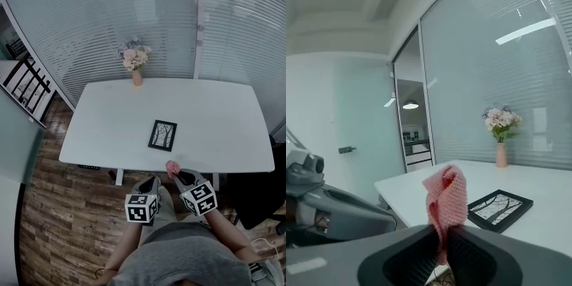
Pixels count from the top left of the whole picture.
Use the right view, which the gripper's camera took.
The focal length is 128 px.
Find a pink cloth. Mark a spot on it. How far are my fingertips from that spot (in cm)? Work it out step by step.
Where the fingertips would meet: pixel (435, 220), depth ≈ 10.7 cm
Pink cloth: pixel (447, 194), depth ≈ 10.6 cm
Forward = object depth - fingertip depth = 10.6 - 10.7 = -0.1 cm
Right of the fingertips ≈ 1.0 cm
Down from the fingertips ≈ -2.5 cm
Distance = √(forward² + right² + down²) = √((-0.1)² + 1.0² + (-2.5)²) = 2.7 cm
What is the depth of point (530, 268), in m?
0.04
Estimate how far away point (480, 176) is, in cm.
54.3
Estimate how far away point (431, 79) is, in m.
1.06
